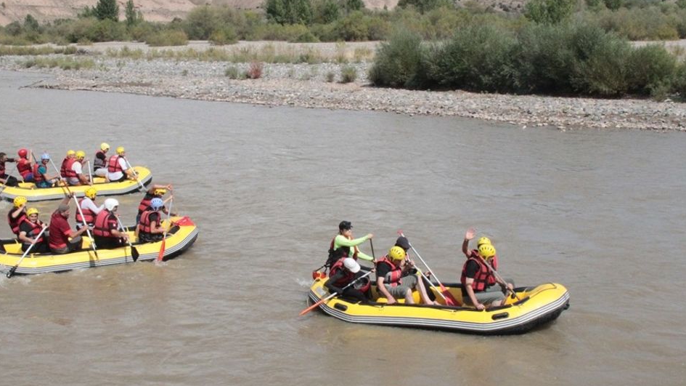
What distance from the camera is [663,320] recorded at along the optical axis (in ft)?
31.0

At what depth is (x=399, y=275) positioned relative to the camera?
9.58 m

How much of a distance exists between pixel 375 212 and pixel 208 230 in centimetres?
278

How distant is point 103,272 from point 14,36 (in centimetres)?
6013

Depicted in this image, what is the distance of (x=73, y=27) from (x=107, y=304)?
2252 inches

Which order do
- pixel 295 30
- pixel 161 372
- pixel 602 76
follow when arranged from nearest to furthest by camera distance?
pixel 161 372, pixel 602 76, pixel 295 30

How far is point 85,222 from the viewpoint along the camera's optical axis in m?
11.4

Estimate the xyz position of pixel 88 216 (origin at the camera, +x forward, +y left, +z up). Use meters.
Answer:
(12.22, 3.75, -0.34)

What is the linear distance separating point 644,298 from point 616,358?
1.87 metres

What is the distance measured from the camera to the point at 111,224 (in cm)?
1119

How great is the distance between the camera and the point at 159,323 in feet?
30.3

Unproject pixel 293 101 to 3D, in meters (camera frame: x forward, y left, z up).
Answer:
(27.71, 1.63, 3.01)

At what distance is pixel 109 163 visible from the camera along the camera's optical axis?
15630 mm

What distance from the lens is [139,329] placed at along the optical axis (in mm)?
9033

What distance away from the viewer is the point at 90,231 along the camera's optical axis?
1133 centimetres

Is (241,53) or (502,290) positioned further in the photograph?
(241,53)

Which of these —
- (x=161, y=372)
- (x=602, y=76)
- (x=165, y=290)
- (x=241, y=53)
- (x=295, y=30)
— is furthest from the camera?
(x=295, y=30)

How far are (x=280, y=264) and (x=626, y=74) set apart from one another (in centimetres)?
1686

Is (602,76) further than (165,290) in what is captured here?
Yes

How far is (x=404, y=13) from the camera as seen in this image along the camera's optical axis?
56042 millimetres

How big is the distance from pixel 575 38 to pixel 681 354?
1894 centimetres

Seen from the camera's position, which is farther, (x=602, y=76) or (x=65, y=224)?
(x=602, y=76)

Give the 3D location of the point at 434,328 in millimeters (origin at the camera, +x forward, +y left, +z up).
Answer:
(8958, -973, -1440)
